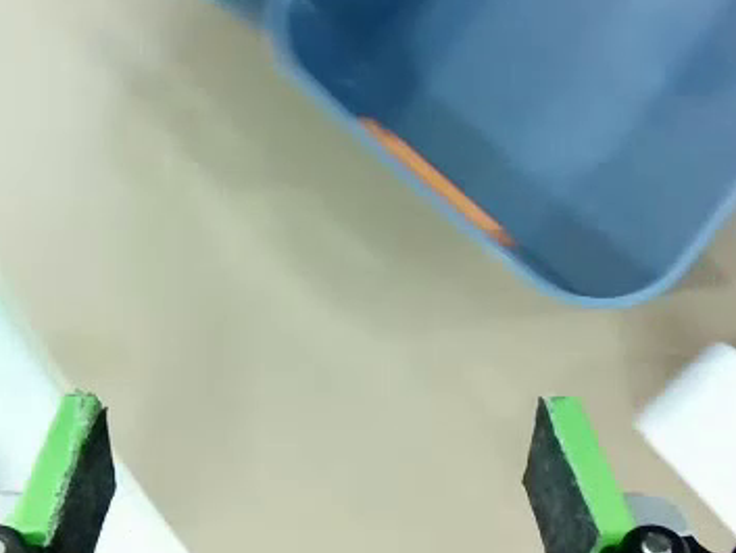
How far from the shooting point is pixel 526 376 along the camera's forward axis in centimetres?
35.0

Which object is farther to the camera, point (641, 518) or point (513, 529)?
point (513, 529)

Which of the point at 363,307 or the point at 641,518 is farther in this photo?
the point at 363,307

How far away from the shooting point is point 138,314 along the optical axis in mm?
426

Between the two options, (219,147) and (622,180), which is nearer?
(622,180)

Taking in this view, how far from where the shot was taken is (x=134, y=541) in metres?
0.581

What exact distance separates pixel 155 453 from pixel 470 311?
0.638 feet

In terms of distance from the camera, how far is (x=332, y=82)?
337 millimetres

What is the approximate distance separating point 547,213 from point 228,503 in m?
0.224

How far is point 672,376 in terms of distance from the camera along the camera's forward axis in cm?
32.7

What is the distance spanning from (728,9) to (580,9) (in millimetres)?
76

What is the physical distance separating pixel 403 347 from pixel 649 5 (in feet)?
0.690

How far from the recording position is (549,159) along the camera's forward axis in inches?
13.86

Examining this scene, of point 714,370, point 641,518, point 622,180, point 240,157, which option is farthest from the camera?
point 240,157

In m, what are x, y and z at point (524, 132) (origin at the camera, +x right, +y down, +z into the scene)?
(0.076, -0.069, 0.357)

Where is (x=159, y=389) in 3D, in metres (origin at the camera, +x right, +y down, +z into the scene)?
(-0.117, 0.065, 0.415)

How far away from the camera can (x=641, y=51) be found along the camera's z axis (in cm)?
34.2

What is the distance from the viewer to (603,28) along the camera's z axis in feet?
1.148

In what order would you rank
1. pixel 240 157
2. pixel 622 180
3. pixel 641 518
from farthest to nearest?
pixel 240 157 > pixel 622 180 > pixel 641 518

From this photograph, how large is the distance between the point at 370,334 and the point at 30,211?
251 millimetres

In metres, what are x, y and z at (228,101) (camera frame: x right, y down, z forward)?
(-0.080, -0.101, 0.423)

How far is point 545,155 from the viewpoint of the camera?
13.88 inches

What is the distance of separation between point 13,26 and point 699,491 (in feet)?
1.721
